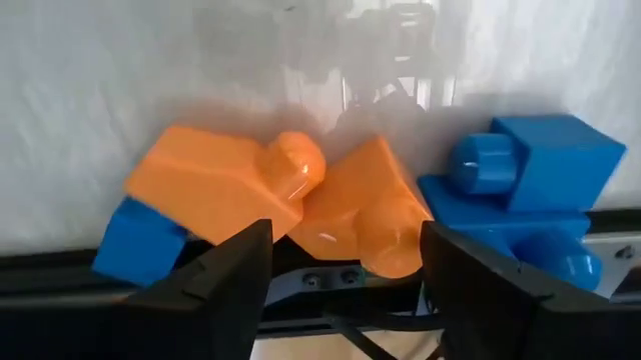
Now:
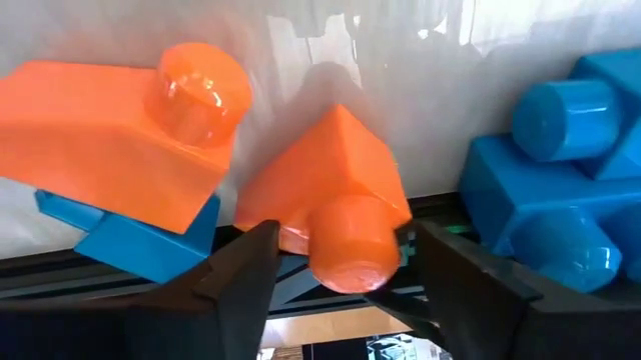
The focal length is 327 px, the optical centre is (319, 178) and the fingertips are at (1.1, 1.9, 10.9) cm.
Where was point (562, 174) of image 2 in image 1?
[484, 206]
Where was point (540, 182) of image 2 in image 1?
[467, 211]
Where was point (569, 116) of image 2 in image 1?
[481, 157]
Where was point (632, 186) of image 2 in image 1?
[532, 217]
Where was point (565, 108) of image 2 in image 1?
[478, 151]
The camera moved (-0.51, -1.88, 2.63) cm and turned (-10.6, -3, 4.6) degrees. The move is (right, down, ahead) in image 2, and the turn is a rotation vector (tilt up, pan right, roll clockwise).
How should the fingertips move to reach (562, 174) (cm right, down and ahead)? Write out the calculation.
Same point in image 1: (484, 206)
Lens distortion: small
With the camera's turn undone = (484, 206) rotated by (10.6, 3, -4.6) degrees = (506, 131)
Shift in x = 506 − 562 = -56 px
Pixels from centre = 506 − 319 = 187 px
Depth = (focal length × move right − pixels from centre × move ahead) / shift = (327 × (-0.51) − 187 × 2.63) / (-56) = (-166.77 − 491.81) / (-56) = -658.58 / (-56) = 11.8 cm
Right of the camera = (x − centre x) × depth / focal length = (562 − 319) × 11.8 / 327 = 8.8 cm
Down from the camera = (y − centre y) × depth / focal length = (174 − 178) × 11.8 / 327 = -0.1 cm
From the fingertips = (right, down, depth) − fingertips = (8.8, -0.1, 11.8) − (1.1, 1.9, 10.9) = (7.7, -2.0, 0.9) cm
If I closed now, would that point be between the fingertips? no
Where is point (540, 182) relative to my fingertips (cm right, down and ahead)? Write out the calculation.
Same point in image 1: (467, 211)
Lens distortion: small
With the camera's turn undone = (467, 211) rotated by (10.6, 3, -4.6) degrees = (488, 137)
Shift in x = 488 − 540 = -52 px
Pixels from centre = 488 − 319 = 169 px
Depth = (focal length × move right − pixels from centre × move ahead) / shift = (327 × (-0.51) − 169 × 2.63) / (-52) = (-166.77 − 444.47) / (-52) = -611.24 / (-52) = 11.8 cm
Right of the camera = (x − centre x) × depth / focal length = (540 − 319) × 11.8 / 327 = 8.0 cm
Down from the camera = (y − centre y) × depth / focal length = (182 − 178) × 11.8 / 327 = 0.1 cm
From the fingertips = (right, down, depth) − fingertips = (8.0, 0.1, 11.8) − (1.1, 1.9, 10.9) = (6.9, -1.8, 0.9) cm
If I closed now, would that point be between the fingertips? no
